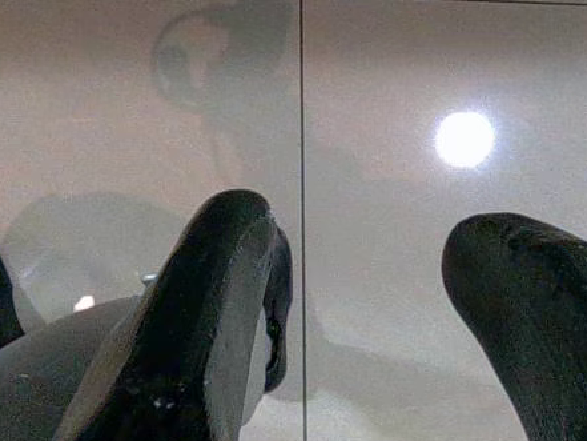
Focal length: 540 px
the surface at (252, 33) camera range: 63.2 centimeters.
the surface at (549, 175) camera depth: 65.1 centimeters.
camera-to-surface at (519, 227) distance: 8.2 centimeters.
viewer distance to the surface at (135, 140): 63.7 centimeters.
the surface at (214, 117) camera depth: 63.7 centimeters.
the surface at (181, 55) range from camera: 63.3 centimeters.
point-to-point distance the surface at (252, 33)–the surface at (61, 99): 23.2 centimeters.
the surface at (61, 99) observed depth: 63.4 centimeters.
